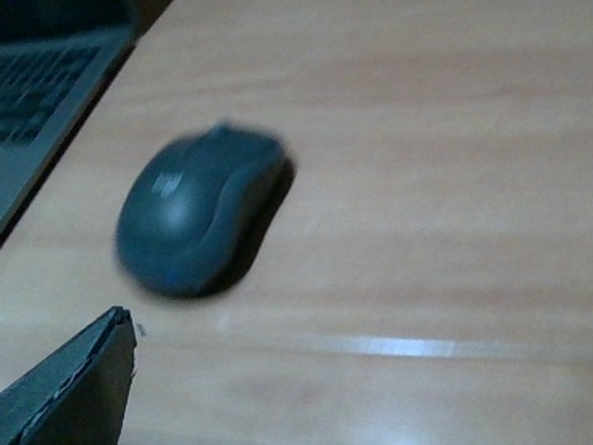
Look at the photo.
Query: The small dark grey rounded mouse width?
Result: 5.4 cm
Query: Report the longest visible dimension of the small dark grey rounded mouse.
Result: 8.6 cm
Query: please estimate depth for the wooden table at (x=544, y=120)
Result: 32.1 cm
